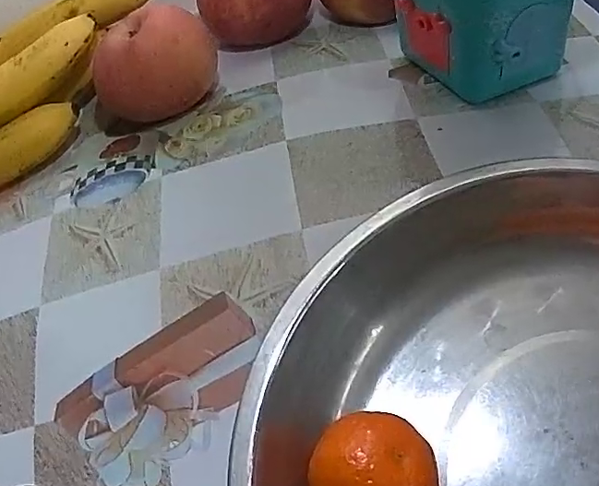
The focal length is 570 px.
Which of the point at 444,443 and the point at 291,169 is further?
the point at 291,169

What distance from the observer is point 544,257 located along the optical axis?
0.210 m

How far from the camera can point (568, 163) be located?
0.204 metres

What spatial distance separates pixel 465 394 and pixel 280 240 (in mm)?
104

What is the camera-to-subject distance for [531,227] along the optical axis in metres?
0.210

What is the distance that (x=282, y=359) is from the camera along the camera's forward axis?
18.0 centimetres

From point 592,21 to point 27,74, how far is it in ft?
1.148

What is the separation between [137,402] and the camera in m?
0.215

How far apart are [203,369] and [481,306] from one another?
11.1 cm

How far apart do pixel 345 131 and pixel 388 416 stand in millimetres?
163

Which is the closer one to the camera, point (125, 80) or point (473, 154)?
point (473, 154)

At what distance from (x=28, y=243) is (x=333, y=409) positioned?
20.1cm

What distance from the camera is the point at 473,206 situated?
20.7cm

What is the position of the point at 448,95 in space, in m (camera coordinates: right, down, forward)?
(0.076, -0.082, 0.291)

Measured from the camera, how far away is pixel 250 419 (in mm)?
168

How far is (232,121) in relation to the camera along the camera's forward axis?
310 mm

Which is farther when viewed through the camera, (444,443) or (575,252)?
(575,252)

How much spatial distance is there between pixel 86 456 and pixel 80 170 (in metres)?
0.176

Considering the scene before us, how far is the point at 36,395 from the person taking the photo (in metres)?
0.230

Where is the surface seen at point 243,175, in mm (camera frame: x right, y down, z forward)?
(-28, -34, 278)

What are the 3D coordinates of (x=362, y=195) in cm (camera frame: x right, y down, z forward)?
(2.8, -2.1, 25.4)

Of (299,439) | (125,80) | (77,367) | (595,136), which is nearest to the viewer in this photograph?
(299,439)

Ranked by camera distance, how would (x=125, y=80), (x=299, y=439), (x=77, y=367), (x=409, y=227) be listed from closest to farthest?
1. (x=299, y=439)
2. (x=409, y=227)
3. (x=77, y=367)
4. (x=125, y=80)
